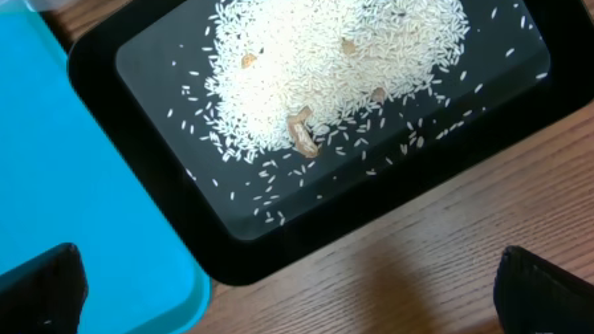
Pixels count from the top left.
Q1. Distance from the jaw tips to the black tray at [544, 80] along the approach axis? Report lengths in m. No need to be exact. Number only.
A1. 0.19

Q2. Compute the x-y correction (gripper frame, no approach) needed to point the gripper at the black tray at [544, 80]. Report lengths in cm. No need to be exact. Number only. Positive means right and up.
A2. 17, -3

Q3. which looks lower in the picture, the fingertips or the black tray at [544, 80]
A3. the fingertips

